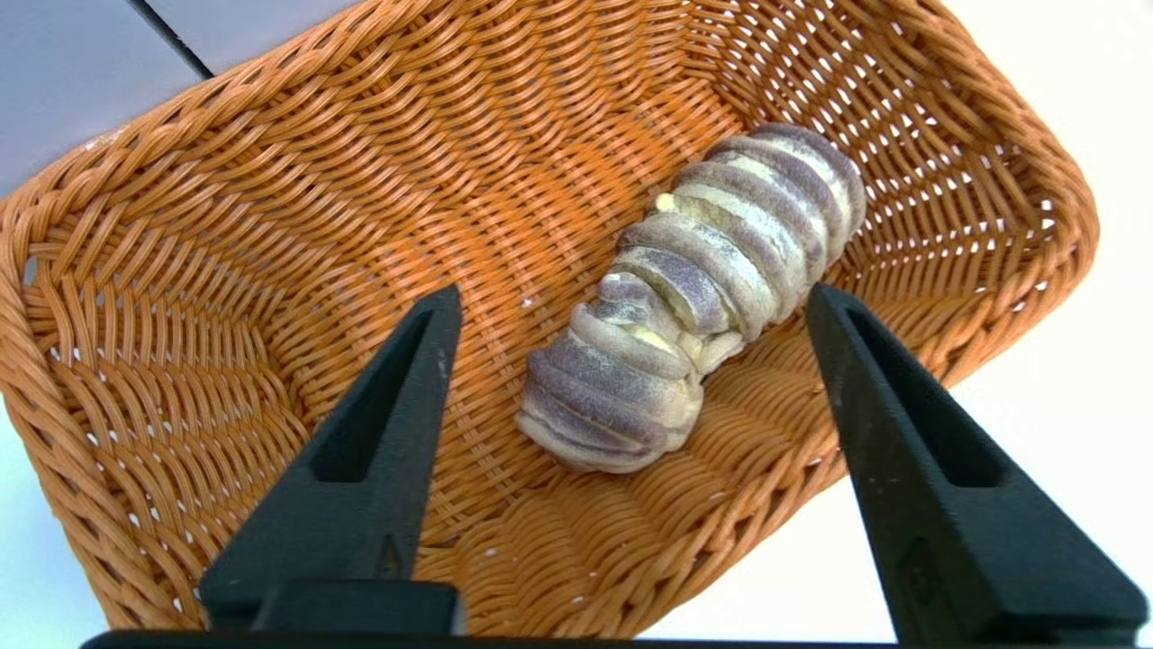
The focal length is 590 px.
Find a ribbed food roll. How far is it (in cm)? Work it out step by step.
Pixel: (734, 244)
Endpoints: (554, 456), (820, 136)
Size in pixels = sqrt((820 - 554)**2 + (456 - 136)**2) = 416 px
True size ~ 15.5 cm
Depth = focal length * true size / size in pixels = 590 * 15.5 / 416 = 22.0 cm
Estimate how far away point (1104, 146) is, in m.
0.279
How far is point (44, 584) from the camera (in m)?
0.228
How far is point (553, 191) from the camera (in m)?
0.261
